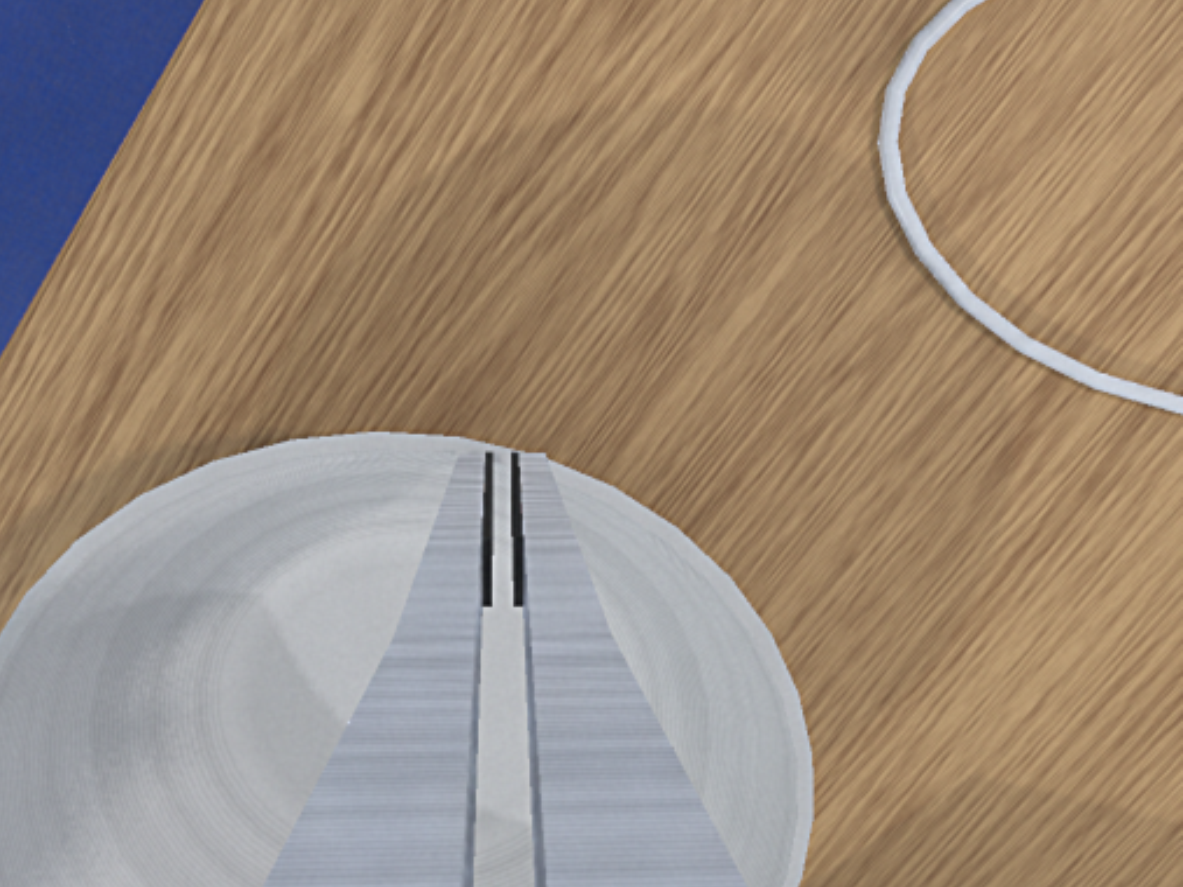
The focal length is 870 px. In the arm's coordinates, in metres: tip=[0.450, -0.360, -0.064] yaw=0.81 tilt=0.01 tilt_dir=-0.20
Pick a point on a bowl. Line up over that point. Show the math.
Bowl: at (255, 673)
Spot straight below the gripper: (501, 458)
Error right in the image ≈ -0.054 m
Error up in the image ≈ -0.065 m
Image right, in the arm's axes = (cos(yaw), sin(yaw)) = (cos(0.81), sin(0.81)) = (0.689, 0.724)
Image up, in the arm's axes = (-sin(yaw), cos(yaw)) = (-0.724, 0.689)
Move = error right × image right + error up × image up = -0.054 × (0.689, 0.724) + (-0.065) × (-0.724, 0.689) = (0.010, -0.084) m
Goal = tip + move = (0.450, -0.360) + (0.010, -0.084) = (0.460, -0.444) m
Distance to move = √(0.010² + (-0.084)²) = 0.085 m
Lined up already (within 0.02 m)? 0.085 ≥ 0.02, so no
